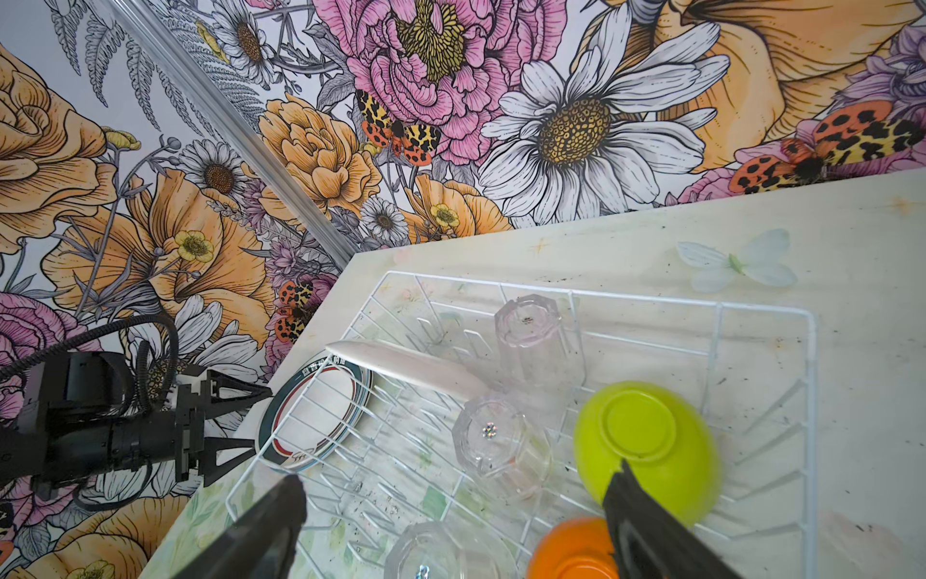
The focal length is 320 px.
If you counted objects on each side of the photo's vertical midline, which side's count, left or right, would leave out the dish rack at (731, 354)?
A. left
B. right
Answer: A
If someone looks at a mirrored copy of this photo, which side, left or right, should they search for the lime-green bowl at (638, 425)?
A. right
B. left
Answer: B
